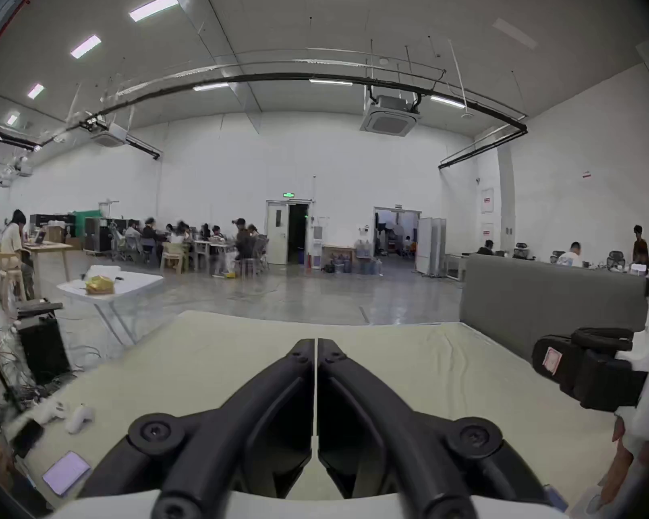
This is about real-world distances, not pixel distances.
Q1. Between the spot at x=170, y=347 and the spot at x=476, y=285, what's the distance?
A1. roughly 1.84 meters

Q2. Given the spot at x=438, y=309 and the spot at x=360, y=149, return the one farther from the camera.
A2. the spot at x=360, y=149

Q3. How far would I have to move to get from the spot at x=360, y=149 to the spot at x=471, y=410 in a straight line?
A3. roughly 7.74 meters

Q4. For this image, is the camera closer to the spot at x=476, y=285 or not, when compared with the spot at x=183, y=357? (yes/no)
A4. no

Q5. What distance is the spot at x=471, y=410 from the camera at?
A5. roughly 0.59 meters

